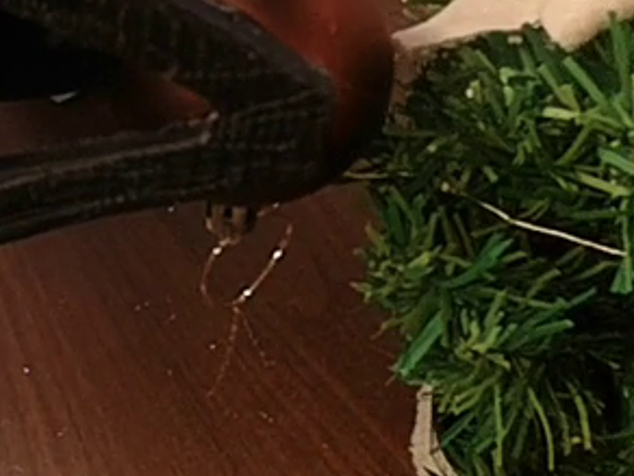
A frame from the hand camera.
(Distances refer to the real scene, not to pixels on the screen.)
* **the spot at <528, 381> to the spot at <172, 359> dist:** 250 mm
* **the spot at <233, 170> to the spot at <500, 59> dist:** 71 mm
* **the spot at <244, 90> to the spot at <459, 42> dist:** 69 mm
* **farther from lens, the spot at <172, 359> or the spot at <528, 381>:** the spot at <172, 359>
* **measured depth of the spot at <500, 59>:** 143 mm
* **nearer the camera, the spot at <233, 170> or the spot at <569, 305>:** the spot at <233, 170>
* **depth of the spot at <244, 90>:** 91 mm
